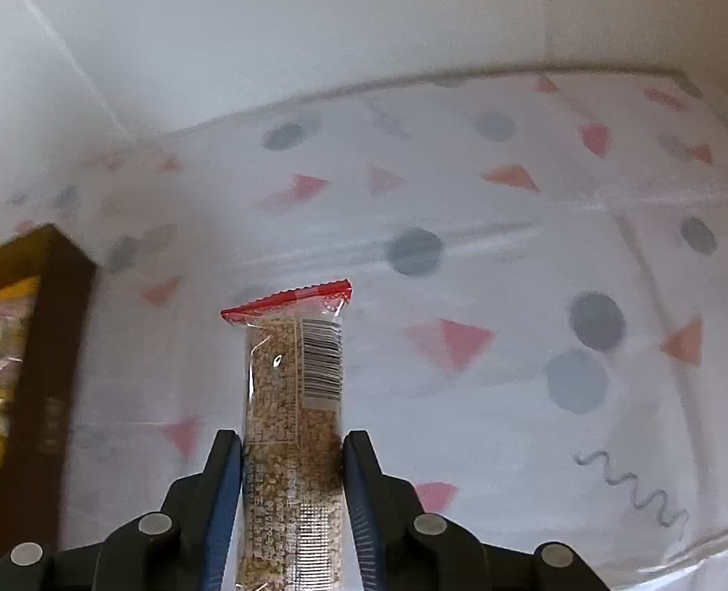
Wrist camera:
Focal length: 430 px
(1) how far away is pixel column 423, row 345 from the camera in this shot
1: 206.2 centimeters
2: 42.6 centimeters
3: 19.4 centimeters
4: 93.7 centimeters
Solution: 3: 19.4 centimeters
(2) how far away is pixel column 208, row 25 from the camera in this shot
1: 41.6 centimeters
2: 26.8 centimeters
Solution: 2: 26.8 centimeters
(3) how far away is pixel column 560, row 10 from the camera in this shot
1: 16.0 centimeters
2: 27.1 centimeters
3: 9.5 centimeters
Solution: 2: 27.1 centimeters
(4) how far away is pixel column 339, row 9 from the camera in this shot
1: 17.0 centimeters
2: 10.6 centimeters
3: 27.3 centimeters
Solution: 3: 27.3 centimeters
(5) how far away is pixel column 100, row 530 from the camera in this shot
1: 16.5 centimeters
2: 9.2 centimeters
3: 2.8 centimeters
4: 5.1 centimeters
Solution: 1: 16.5 centimeters
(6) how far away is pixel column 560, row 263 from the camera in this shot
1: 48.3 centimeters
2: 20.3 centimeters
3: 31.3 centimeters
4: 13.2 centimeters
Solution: 2: 20.3 centimeters
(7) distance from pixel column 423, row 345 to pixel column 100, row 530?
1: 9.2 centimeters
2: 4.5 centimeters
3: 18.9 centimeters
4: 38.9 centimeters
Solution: 3: 18.9 centimeters
